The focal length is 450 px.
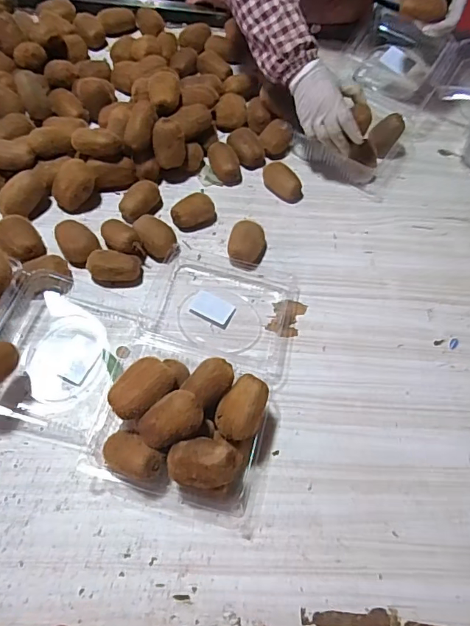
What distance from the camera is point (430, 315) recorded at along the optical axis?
68.2cm

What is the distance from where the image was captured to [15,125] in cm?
75.9

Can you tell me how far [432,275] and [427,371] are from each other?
16.8cm

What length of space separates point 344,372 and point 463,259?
0.292m

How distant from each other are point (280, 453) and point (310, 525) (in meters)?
0.089

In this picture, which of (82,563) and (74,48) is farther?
(74,48)

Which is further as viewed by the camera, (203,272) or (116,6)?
(116,6)

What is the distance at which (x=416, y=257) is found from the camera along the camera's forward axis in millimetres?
731

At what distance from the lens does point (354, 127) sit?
0.686m

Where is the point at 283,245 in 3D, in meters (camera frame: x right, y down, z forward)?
(0.078, -0.108, 0.724)

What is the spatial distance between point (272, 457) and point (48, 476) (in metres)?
0.275

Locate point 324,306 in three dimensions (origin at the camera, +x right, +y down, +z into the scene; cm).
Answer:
(13.4, -1.0, 67.8)

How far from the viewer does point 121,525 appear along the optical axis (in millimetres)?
530

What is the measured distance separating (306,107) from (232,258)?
0.891ft

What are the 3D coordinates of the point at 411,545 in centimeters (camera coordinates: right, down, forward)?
(20.8, 27.5, 53.5)

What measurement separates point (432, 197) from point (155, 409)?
0.601 m

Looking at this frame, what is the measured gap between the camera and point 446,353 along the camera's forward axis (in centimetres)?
65.1

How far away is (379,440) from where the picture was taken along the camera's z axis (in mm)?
590

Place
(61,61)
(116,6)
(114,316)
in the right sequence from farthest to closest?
(116,6) > (61,61) > (114,316)

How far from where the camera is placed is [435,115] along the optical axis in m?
0.887

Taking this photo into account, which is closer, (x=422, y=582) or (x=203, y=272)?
(x=422, y=582)

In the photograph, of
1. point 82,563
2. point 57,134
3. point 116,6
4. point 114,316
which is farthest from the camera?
point 116,6

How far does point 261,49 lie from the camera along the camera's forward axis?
2.358 feet
